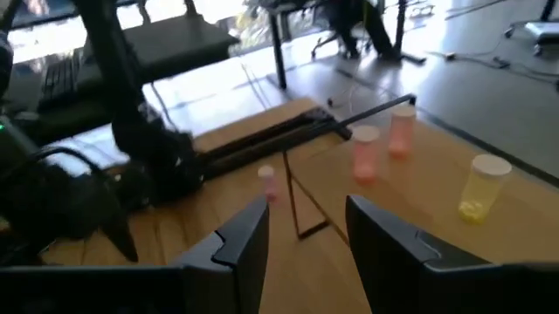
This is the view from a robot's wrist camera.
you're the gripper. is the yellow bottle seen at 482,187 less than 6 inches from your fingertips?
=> no
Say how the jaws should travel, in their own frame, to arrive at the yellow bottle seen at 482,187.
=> right 6.0 inches; down 1.9 inches; forward 4.5 inches
